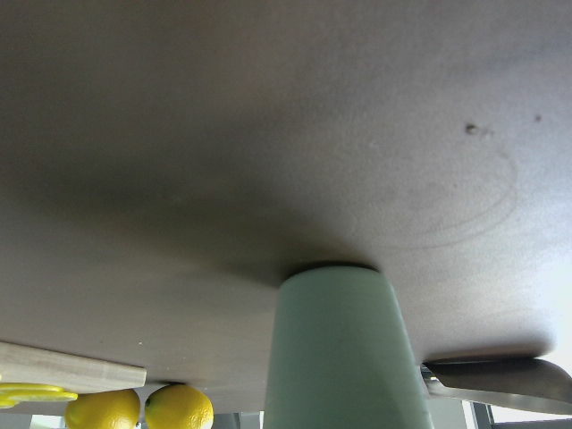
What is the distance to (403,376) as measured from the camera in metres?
0.16

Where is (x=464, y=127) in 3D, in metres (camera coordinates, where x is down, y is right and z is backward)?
(-0.023, 0.047, -0.110)

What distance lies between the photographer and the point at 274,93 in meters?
0.10

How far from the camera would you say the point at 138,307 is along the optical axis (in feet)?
0.78

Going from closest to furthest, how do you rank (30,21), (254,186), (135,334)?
(30,21) → (254,186) → (135,334)

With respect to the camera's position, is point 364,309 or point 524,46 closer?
point 524,46

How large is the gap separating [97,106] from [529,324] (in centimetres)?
31.8

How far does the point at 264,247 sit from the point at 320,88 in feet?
0.29

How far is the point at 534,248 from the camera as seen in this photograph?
18.1cm

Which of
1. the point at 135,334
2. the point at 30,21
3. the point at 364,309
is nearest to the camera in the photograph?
the point at 30,21

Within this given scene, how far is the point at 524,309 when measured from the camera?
26.5 centimetres

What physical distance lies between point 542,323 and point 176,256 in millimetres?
270

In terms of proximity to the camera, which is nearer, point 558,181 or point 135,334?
point 558,181

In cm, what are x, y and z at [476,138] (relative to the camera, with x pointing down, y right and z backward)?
(-2.1, 5.2, -11.4)

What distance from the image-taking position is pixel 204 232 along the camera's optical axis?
15.9 cm

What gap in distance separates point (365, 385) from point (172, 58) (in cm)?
13.0

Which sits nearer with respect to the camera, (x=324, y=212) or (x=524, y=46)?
(x=524, y=46)

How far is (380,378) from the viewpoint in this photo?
15.8 centimetres

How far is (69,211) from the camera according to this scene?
142mm

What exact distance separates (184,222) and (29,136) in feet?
0.19

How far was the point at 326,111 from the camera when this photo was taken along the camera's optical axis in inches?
4.07

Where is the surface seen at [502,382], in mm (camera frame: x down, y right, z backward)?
(158, 201, -384)

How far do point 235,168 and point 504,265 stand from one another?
146 millimetres
